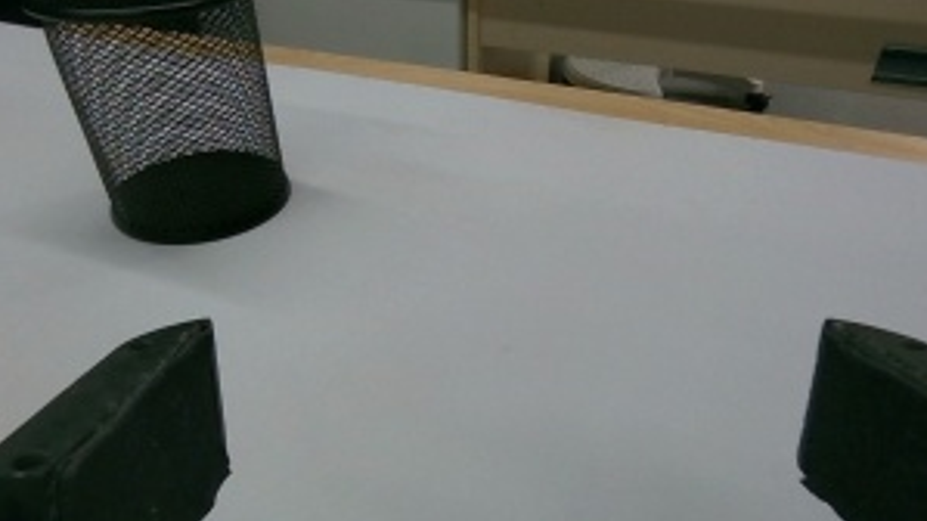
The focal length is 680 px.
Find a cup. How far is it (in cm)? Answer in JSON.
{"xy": [150, 20], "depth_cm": 23.7}
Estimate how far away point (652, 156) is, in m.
0.354
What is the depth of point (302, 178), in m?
0.342
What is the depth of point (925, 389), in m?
0.076
